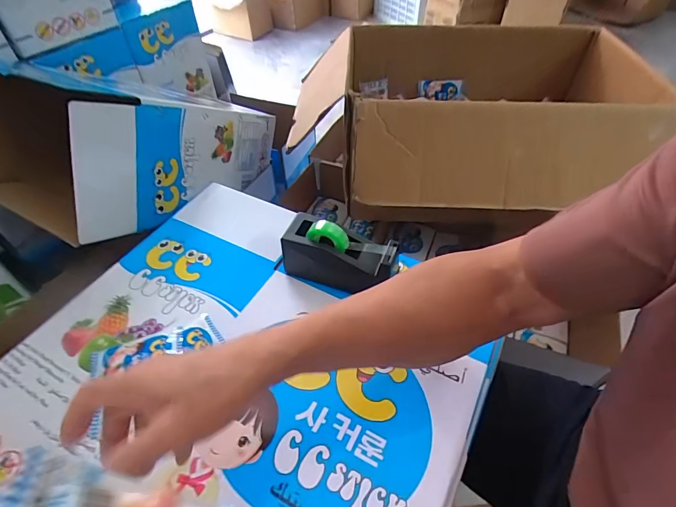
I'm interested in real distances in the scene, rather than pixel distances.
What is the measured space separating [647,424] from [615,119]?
50.3 centimetres

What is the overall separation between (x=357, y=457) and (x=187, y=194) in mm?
564

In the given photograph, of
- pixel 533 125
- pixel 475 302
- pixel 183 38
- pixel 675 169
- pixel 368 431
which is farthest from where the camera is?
pixel 183 38

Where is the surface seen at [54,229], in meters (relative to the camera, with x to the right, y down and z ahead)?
(-0.442, -0.038, 0.589)

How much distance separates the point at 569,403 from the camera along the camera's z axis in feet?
1.535

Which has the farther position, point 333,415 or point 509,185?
point 509,185

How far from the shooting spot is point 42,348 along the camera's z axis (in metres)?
0.456

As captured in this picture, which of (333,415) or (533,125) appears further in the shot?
(533,125)

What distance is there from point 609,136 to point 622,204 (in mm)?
431

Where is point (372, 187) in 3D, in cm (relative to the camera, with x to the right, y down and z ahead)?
(5.6, -10.6, 61.3)

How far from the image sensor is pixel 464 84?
893 millimetres

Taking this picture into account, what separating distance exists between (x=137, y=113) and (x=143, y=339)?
0.354 meters

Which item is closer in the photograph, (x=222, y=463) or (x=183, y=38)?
(x=222, y=463)

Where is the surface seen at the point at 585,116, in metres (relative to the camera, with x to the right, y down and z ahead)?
(0.369, -0.204, 0.564)

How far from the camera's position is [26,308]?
778 millimetres

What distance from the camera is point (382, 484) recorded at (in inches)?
14.09

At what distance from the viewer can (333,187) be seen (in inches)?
39.00

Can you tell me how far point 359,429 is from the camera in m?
0.390

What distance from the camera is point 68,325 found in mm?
480

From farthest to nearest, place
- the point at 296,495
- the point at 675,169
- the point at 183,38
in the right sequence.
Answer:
the point at 183,38 > the point at 296,495 > the point at 675,169

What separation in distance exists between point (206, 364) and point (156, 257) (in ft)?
1.111

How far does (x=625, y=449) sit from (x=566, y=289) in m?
0.120

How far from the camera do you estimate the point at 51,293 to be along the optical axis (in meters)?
0.812
